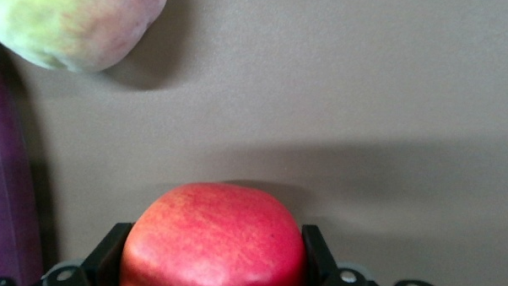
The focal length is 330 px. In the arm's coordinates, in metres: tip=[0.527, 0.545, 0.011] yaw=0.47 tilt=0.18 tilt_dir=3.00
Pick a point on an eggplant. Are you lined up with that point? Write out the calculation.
Eggplant: pixel (5, 248)
Where the gripper would land: (219, 235)
Error right in the picture ≈ -0.108 m
Error up in the picture ≈ -0.006 m
Picture right, in the arm's axes = (cos(yaw), sin(yaw)) = (cos(0.47), sin(0.47)) = (0.892, 0.453)
Picture up, in the arm's axes = (-sin(yaw), cos(yaw)) = (-0.453, 0.892)
Move = error right × picture right + error up × picture up = -0.108 × (0.892, 0.453) + (-0.006) × (-0.453, 0.892) = (-0.094, -0.054) m
Target = tip + move = (0.527, 0.545) + (-0.094, -0.054) = (0.433, 0.491) m
Distance to move = √((-0.094)² + (-0.054)²) = 0.108 m
Lined up (within 0.02 m)? 0.108 ≥ 0.02, so no
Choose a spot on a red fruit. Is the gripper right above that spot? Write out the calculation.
Red fruit: pixel (215, 250)
Where the gripper would land: (219, 235)
Error right in the picture ≈ 0.008 m
Error up in the picture ≈ 0.013 m (measured parallel to the ground, though from here the point appears below the landing spot)
Picture right, in the arm's axes = (cos(yaw), sin(yaw)) = (cos(0.47), sin(0.47)) = (0.892, 0.453)
Picture up, in the arm's axes = (-sin(yaw), cos(yaw)) = (-0.453, 0.892)
Move = error right × picture right + error up × picture up = 0.008 × (0.892, 0.453) + 0.013 × (-0.453, 0.892) = (0.001, 0.015) m
Target = tip + move = (0.527, 0.545) + (0.001, 0.015) = (0.528, 0.560) m
Distance to move = √(0.001² + 0.015²) = 0.015 m
Lined up (within 0.02 m)? 0.015 < 0.02, so yes
